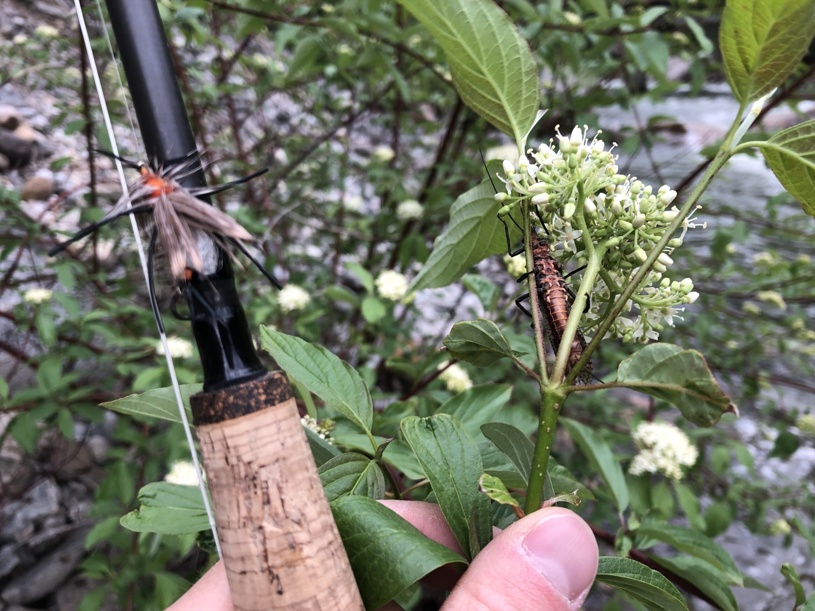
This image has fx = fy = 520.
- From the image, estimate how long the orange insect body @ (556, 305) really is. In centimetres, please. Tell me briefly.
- Roughly 4.2 centimetres at its longest.
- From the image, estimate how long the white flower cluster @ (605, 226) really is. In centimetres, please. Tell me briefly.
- Roughly 5.1 centimetres at its longest.
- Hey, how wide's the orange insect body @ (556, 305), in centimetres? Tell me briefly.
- About 0.8 centimetres.
